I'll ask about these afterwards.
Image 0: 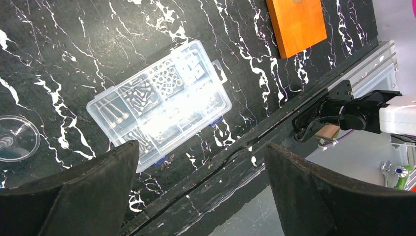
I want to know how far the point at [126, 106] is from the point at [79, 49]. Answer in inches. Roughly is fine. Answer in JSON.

{"value_in": 4}

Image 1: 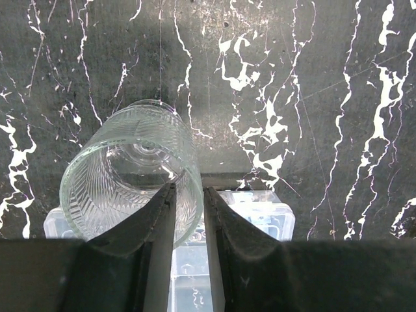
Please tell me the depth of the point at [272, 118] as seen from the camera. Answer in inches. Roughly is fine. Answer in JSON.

{"value_in": 10}

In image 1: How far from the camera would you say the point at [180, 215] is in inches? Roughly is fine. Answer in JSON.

{"value_in": 6}

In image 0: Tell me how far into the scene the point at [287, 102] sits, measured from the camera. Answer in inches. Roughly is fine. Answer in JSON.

{"value_in": 19}

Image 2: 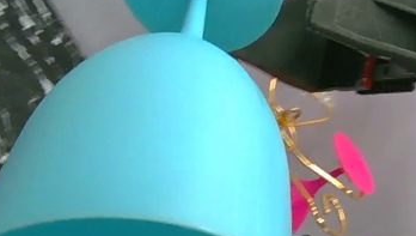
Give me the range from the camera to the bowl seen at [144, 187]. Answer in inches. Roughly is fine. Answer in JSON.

{"value_in": 4}

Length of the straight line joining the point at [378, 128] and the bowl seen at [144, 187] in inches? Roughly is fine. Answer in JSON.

{"value_in": 26}

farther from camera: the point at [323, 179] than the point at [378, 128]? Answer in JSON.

{"value": false}

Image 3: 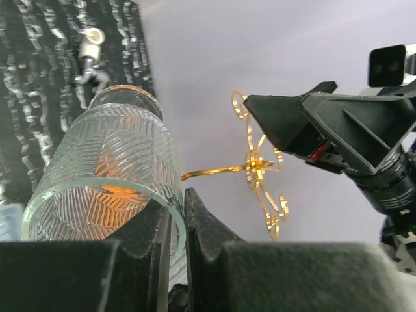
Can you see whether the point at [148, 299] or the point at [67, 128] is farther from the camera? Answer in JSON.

{"value": "point at [67, 128]"}

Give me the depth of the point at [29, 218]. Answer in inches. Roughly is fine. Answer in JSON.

{"value_in": 4}

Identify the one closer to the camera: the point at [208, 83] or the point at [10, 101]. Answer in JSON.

{"value": "point at [10, 101]"}

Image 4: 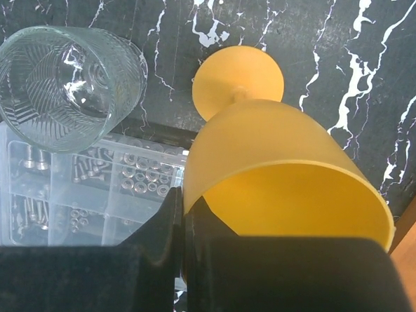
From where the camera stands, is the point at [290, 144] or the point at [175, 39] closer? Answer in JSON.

{"value": "point at [290, 144]"}

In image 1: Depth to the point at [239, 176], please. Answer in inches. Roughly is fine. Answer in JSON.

{"value_in": 10}

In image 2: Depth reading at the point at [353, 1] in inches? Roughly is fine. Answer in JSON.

{"value_in": 9}

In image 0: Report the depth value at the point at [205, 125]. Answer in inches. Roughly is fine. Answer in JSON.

{"value_in": 15}

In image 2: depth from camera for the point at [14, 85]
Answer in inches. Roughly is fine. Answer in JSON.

{"value_in": 29}

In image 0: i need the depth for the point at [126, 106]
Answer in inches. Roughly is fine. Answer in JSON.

{"value_in": 13}

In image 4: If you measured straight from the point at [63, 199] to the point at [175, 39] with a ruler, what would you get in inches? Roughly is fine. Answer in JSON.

{"value_in": 7}

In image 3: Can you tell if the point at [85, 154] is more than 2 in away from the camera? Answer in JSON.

{"value": true}

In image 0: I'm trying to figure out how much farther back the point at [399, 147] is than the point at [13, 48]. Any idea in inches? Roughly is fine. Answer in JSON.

{"value_in": 17}

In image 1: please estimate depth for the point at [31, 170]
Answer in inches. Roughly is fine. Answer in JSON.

{"value_in": 9}

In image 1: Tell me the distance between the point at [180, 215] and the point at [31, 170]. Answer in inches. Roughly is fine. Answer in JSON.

{"value_in": 6}

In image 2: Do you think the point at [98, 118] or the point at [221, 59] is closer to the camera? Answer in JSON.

{"value": "point at [98, 118]"}

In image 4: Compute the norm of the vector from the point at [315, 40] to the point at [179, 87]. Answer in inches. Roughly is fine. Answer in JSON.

{"value_in": 5}

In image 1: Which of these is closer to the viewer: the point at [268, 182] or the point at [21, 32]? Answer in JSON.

{"value": "point at [21, 32]"}

